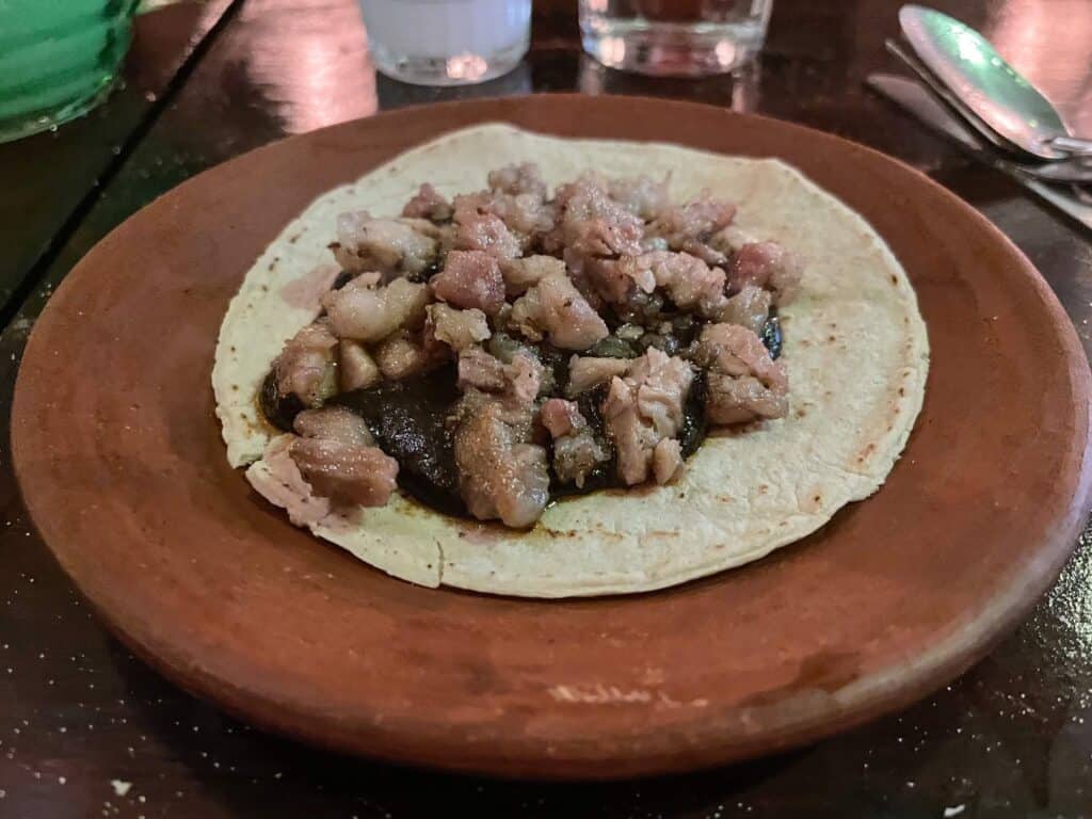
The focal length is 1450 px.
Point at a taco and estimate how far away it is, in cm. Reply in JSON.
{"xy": [567, 365], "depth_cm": 30.9}
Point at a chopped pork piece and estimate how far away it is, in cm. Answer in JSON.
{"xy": [499, 461], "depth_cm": 28.3}
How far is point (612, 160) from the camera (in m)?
0.373
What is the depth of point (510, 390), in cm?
29.7
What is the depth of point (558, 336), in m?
0.309
